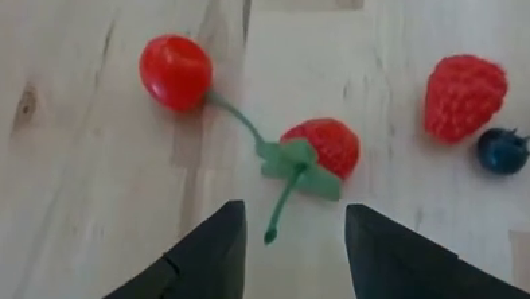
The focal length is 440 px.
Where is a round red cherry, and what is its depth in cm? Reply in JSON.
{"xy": [175, 74], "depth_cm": 14.3}
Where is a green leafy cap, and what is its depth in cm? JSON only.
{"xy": [323, 181], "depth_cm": 13.2}
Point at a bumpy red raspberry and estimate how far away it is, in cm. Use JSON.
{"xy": [464, 98], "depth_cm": 13.1}
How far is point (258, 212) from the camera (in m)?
0.142
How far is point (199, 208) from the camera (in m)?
0.144
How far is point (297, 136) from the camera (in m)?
0.136
